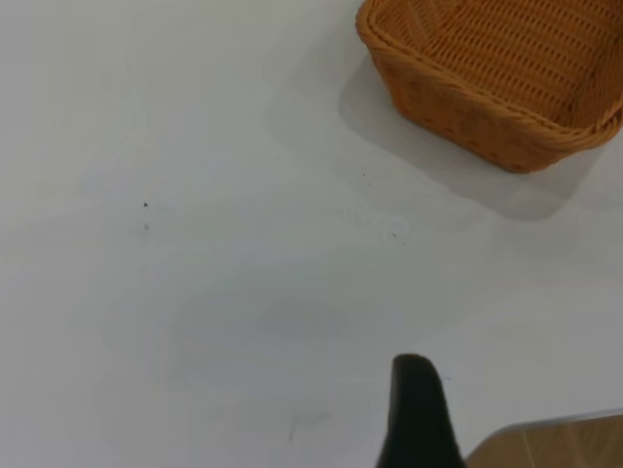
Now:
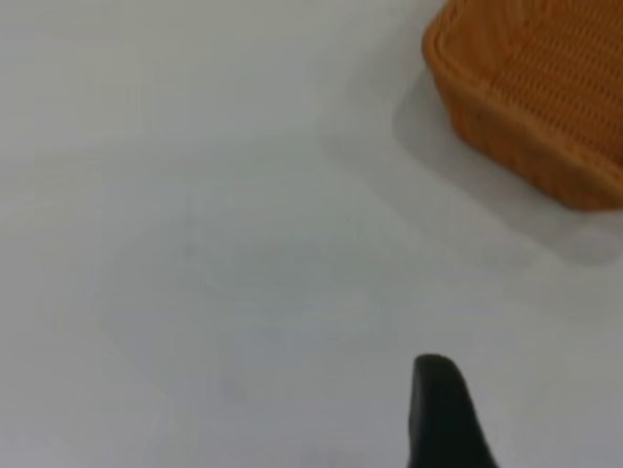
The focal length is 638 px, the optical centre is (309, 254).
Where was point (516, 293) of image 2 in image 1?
[463, 251]
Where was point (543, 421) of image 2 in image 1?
[495, 367]
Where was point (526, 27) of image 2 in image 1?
[458, 13]
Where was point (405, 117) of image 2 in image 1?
[349, 100]
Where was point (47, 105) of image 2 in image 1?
[4, 108]
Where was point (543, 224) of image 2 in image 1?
[484, 187]
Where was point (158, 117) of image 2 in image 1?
[112, 113]
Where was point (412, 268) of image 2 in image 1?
[362, 235]
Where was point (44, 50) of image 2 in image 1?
[0, 59]
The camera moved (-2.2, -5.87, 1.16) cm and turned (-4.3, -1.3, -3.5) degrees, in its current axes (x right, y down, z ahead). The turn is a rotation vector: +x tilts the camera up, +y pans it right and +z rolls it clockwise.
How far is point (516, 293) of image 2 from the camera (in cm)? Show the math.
In image 1: (463, 251)
Lens distortion: small
Without the rotation = (463, 251) rotated by (4.3, 1.3, 3.5) degrees = (480, 213)
Disparity in y = 213 - 293 = -80 px
Pixels from centre = 213 - 254 = -41 px
Depth = (focal length * move down - pixels from centre * move ahead) / disparity = (638 * (-5.87) - (-41) * 1.16) / (-80) = (-3745.06 - (-47.56)) / (-80) = -3697.5 / (-80) = 46.2 cm
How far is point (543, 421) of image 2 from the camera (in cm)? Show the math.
In image 1: (495, 367)
Lens distortion: small
Without the rotation = (495, 367) rotated by (4.3, 1.3, 3.5) degrees = (503, 330)
Disparity in y = 330 - 421 = -91 px
Pixels from centre = 330 - 254 = 76 px
Depth = (focal length * move down - pixels from centre * move ahead) / disparity = (638 * (-5.87) - 76 * 1.16) / (-91) = (-3745.06 - 88.16) / (-91) = -3833.22 / (-91) = 42.1 cm
